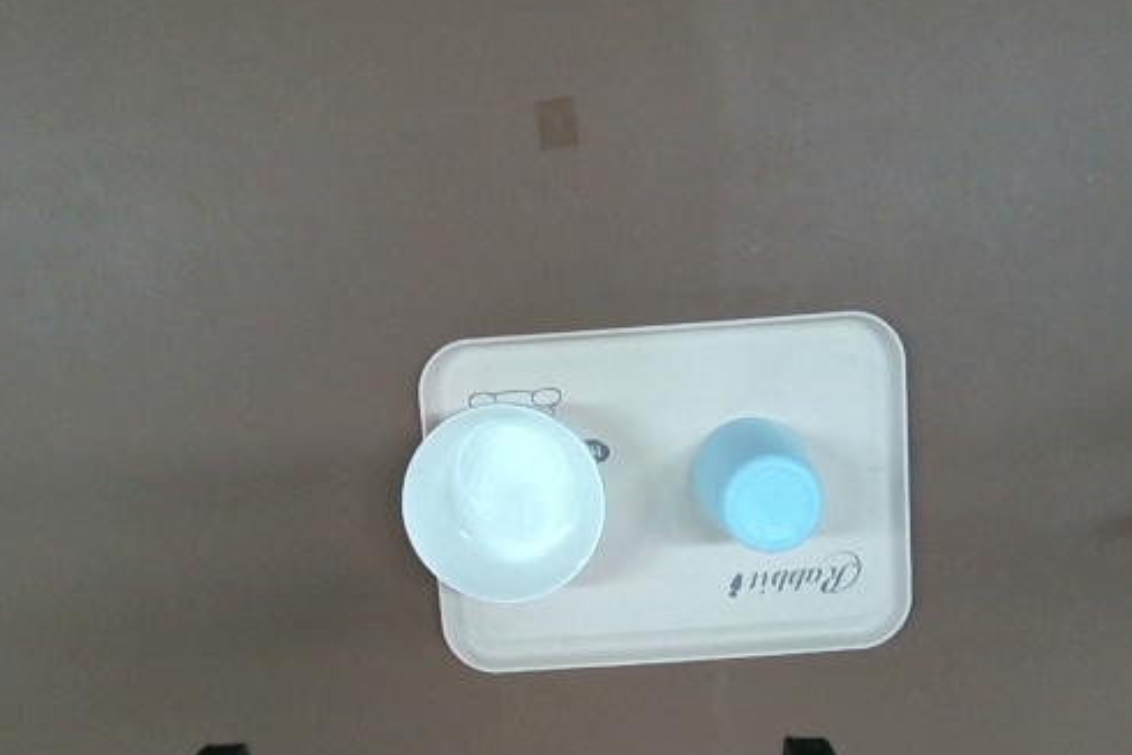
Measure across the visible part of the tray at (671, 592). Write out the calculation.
Actual size ≈ 22.0 cm
Edge pixels: (658, 328), (682, 659)
Size in pixels = √((682 − 658)² + (659 − 328)²) = 332 px
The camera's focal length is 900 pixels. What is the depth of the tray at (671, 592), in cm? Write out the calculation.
Distance from the camera = focal length × actual size / size in pixels = 900 × 22.0 / 332 = 59.6 cm
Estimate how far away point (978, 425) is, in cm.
57.1
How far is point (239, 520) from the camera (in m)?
0.590
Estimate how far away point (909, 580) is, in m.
0.584
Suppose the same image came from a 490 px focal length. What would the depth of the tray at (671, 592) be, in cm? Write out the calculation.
Distance from the camera = focal length × actual size / size in pixels = 490 × 22.0 / 332 = 32.5 cm
